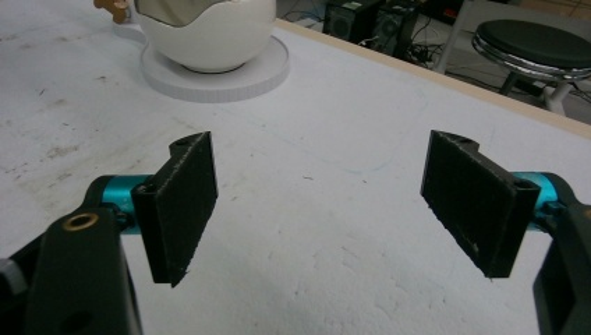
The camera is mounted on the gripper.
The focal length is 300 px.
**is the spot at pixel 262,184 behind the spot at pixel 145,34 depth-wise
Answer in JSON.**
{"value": false}

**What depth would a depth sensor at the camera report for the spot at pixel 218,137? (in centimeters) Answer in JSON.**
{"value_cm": 26.5}

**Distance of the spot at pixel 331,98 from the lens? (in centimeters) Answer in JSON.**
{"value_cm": 32.4}

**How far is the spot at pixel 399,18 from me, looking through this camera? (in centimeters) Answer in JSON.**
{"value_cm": 150.4}

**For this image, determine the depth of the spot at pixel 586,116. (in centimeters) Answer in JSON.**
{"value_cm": 148.9}

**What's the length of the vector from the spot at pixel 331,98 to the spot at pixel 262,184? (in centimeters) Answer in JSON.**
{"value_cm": 14.2}

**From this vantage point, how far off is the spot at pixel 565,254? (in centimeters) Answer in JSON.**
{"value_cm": 6.2}

